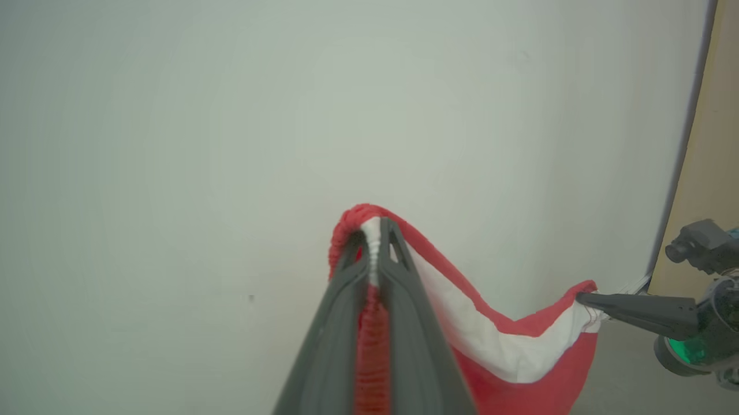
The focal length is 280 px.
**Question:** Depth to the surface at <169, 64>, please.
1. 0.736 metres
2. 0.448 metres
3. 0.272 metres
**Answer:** 3. 0.272 metres

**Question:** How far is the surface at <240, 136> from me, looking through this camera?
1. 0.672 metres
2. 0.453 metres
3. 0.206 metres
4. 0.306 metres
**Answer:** 4. 0.306 metres

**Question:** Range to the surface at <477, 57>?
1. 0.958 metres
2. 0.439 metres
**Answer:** 2. 0.439 metres

